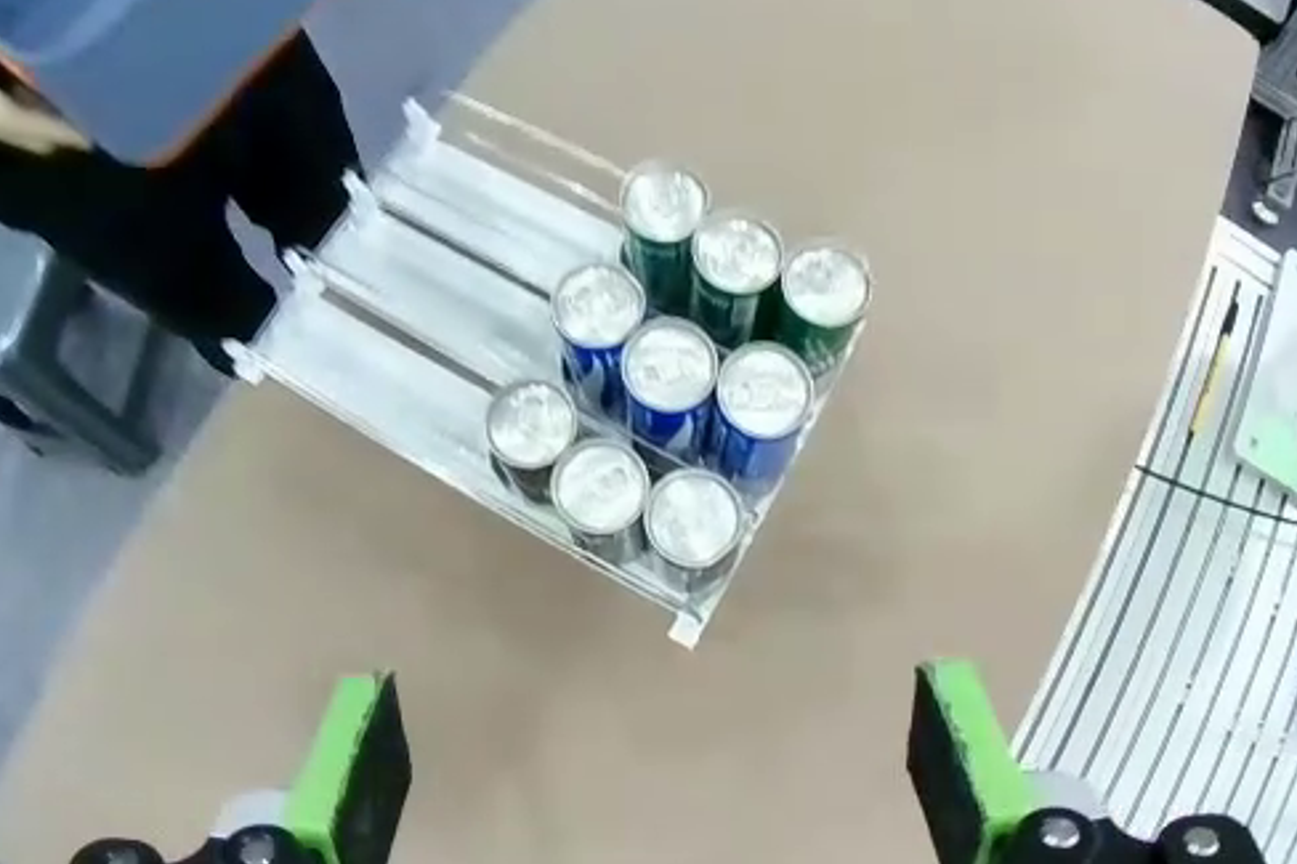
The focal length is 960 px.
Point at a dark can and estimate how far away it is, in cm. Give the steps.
Location: (737, 248)
Edge pixels: (692, 280), (774, 280)
Span in pixels = 774 − 692 = 82 px
Real span ≈ 4.6 cm
Distance from the camera = focal length × real span / span in pixels = 960 × 4.6 / 82 = 53.9 cm
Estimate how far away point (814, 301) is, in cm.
52.0
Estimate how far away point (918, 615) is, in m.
0.604
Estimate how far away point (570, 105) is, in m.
0.732
